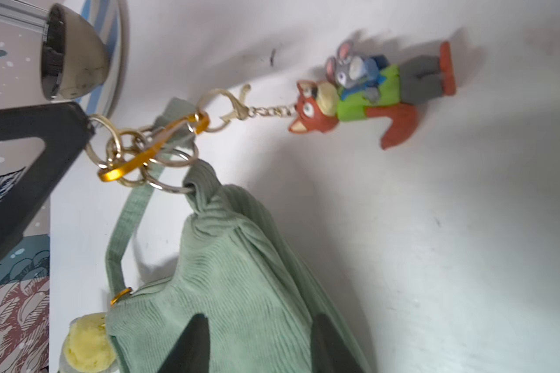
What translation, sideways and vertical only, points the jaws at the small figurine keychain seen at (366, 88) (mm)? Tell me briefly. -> Shift 50 mm right and 54 mm up.
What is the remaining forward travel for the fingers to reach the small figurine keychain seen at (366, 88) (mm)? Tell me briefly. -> Still 77 mm.
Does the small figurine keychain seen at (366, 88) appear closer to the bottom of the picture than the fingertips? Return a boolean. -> False.
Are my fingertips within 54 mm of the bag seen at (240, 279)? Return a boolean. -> false
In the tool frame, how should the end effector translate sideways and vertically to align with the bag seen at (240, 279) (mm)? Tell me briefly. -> Move 11 mm left and 44 mm down.
